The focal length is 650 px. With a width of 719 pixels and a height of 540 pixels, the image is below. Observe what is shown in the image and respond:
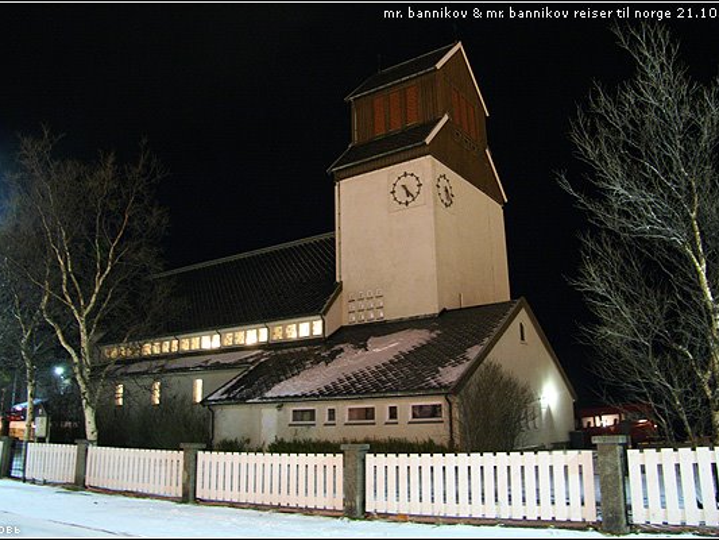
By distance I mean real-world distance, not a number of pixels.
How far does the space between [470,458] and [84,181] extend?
19504 mm

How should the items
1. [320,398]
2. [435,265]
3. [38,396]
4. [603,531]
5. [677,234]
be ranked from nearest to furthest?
[603,531] < [677,234] < [320,398] < [435,265] < [38,396]

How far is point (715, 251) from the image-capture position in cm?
1432

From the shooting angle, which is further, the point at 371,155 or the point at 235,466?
the point at 371,155

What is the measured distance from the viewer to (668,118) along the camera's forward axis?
44.3 feet

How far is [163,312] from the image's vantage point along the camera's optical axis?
34.8 meters

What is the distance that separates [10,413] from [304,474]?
43.9m

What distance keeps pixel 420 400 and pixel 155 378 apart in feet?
51.8

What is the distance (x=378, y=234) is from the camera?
30811 mm

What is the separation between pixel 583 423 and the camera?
42266 mm

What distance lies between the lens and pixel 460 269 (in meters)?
30.5

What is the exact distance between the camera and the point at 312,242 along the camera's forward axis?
36.9m

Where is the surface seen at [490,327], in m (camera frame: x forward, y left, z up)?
(24.42, -4.95, -2.17)

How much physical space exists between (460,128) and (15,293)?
2172 cm

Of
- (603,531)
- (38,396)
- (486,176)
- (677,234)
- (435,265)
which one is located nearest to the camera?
(603,531)

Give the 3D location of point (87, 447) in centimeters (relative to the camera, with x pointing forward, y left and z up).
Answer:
(1902, 803, -523)

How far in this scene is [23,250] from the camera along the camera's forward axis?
25280mm

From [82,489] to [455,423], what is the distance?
11.3m

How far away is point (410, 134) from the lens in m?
31.2

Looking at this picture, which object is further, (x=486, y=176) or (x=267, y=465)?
(x=486, y=176)

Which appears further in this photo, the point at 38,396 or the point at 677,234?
the point at 38,396

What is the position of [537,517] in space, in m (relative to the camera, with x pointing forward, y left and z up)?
(11.32, -3.12, -4.34)

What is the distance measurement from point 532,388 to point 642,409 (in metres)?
9.72
